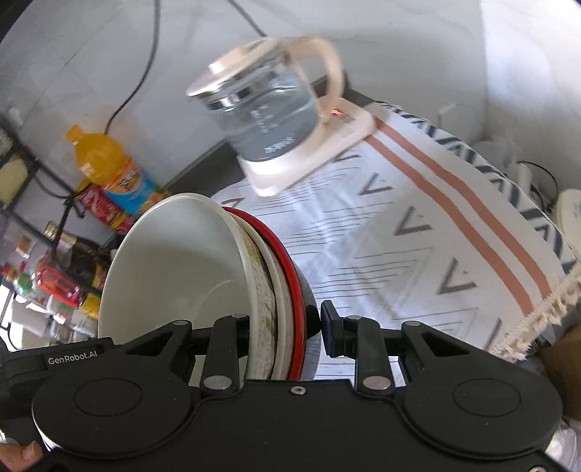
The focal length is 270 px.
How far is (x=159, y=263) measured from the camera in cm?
16.3

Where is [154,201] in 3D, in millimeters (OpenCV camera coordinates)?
(-257, -69, 432)

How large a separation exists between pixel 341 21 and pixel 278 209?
0.404 m

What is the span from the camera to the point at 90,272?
368 millimetres

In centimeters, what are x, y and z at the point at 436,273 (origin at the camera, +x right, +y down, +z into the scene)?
(14.3, 3.4, 25.1)

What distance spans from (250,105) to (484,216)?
12.20 inches

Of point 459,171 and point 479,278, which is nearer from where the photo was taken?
point 479,278

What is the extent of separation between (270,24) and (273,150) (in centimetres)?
25.8

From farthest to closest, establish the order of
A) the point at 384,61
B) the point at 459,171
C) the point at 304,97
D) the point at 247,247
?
the point at 384,61 → the point at 304,97 → the point at 459,171 → the point at 247,247

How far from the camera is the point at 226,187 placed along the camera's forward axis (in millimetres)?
464

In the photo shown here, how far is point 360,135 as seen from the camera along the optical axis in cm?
37.9

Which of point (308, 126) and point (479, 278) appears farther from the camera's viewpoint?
point (308, 126)

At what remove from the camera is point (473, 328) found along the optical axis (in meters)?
0.210

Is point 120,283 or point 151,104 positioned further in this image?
point 151,104

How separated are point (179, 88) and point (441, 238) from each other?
46.7 cm

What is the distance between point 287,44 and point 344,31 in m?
0.222

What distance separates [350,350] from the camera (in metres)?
0.096

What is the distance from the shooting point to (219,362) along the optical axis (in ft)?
0.214

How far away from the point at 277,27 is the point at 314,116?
21.0 cm

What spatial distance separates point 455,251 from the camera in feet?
0.828

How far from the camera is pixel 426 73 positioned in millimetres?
549

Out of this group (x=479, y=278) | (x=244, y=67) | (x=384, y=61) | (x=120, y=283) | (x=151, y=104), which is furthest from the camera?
(x=384, y=61)

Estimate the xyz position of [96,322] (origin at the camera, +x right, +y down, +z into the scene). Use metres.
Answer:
(-0.423, 0.173, 0.431)
